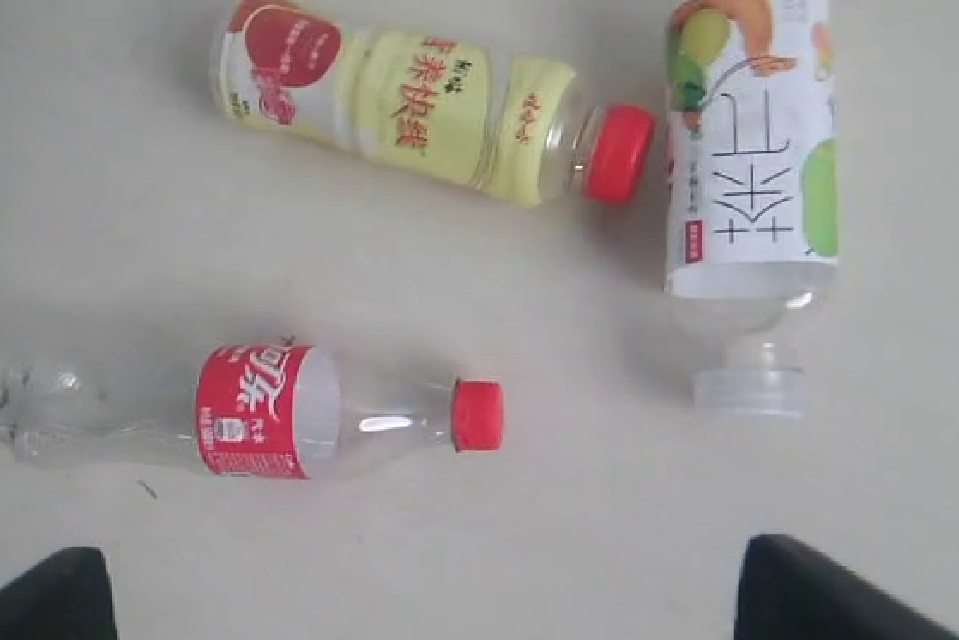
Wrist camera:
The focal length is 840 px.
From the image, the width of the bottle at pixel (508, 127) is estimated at 5.6 cm.
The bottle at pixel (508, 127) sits 34.9 cm from the camera.
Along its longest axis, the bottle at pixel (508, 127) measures 19.9 cm.
